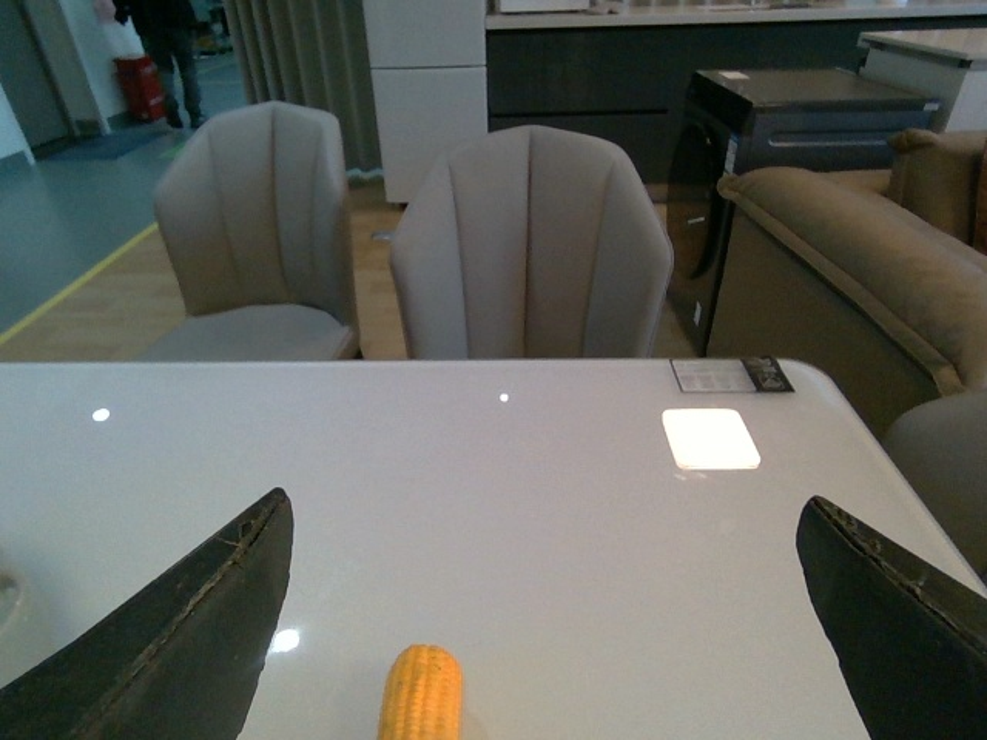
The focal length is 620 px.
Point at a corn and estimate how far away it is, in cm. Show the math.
Pixel: (420, 696)
Edges: (384, 692), (463, 692)
Span in pixels = 463 - 384 = 79 px
Real span ≈ 4.9 cm
Distance from the camera = focal length · real span / span in pixels = 620 · 4.9 / 79 = 38.5 cm
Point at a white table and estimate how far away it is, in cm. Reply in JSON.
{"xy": [586, 526], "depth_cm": 56.7}
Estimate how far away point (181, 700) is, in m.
0.071
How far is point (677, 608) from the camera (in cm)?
48.9
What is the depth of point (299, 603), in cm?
49.1
